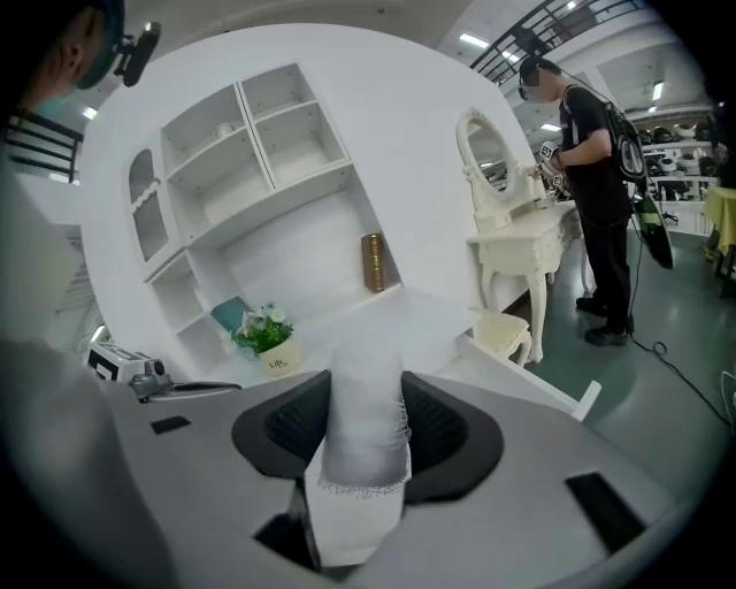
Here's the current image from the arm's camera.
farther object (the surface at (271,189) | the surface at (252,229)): The surface at (252,229).
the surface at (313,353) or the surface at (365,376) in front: The surface at (365,376).
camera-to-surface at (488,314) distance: 779 mm.
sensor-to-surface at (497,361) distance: 261 mm.
